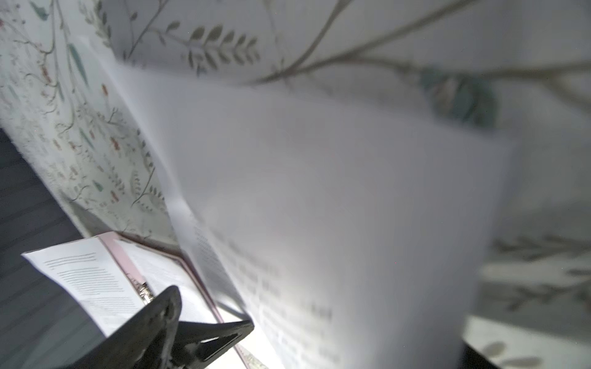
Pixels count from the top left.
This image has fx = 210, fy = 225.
Of pixel <124, 77> and pixel <200, 47>, the one nearer the lens is pixel <200, 47>.
The camera depth at pixel <254, 278> is 0.162m.
The front-to-back separation from pixel <436, 273> back to pixel <105, 306> is 0.391m.
Pixel <408, 164> lies at roughly 0.069m from the camera.
From pixel <200, 47> to pixel <436, 273> it is 0.133m.
The range from the camera to pixel <240, 43> is 0.082m.
Pixel <105, 306> lies at a distance from pixel <240, 43> of about 0.639m.
